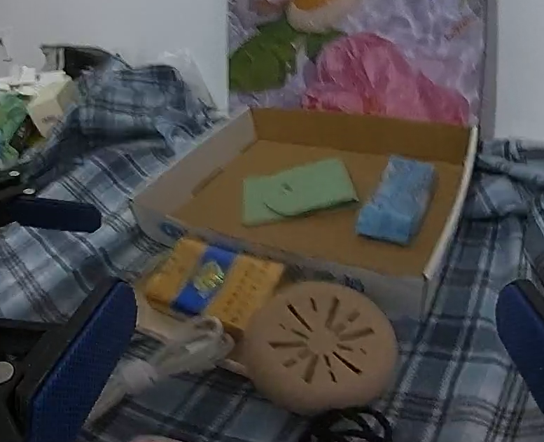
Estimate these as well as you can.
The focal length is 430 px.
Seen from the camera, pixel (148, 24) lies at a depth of 60.3 cm.
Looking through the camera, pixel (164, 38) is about 60.0 cm away.
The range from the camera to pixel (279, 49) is 44.0 cm.
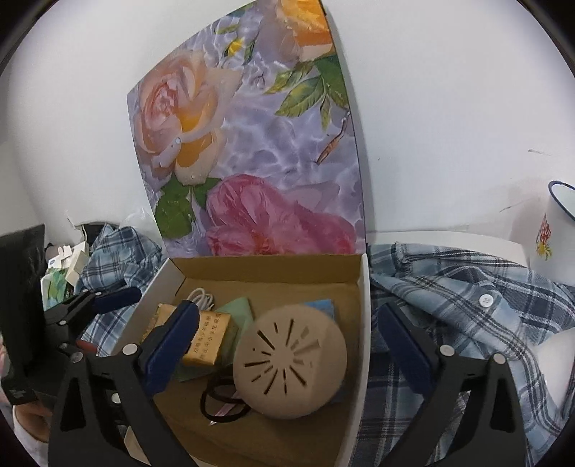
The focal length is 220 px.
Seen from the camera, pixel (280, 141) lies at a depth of 17.4 cm.
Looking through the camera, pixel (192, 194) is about 24.1 cm away.
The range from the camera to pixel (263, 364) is 13.1 cm.
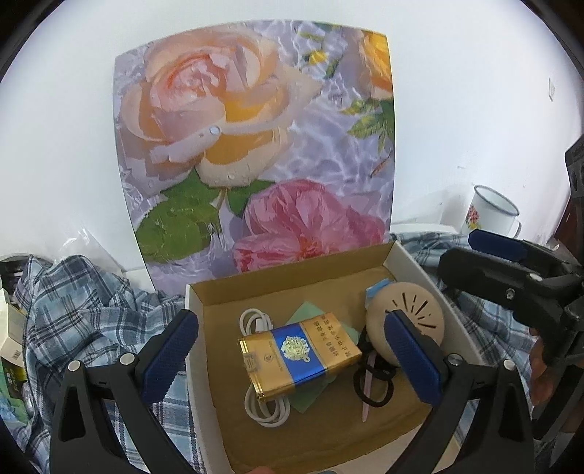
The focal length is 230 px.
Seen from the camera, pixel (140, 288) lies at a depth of 26.6 cm.
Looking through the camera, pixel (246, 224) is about 22.4 cm away.
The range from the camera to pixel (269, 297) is 23.9 cm.
